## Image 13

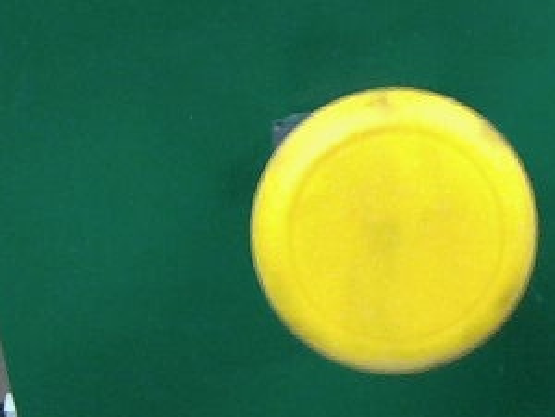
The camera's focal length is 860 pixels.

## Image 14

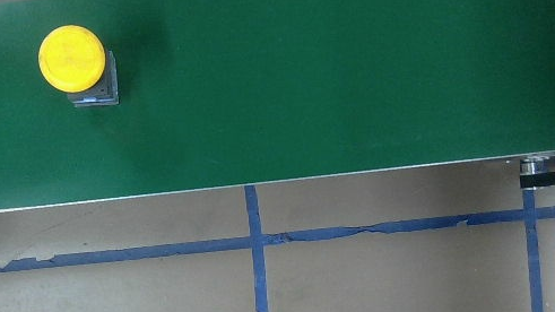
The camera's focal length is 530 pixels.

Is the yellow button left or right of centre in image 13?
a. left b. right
b
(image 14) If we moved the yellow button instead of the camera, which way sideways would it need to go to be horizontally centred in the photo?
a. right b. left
a
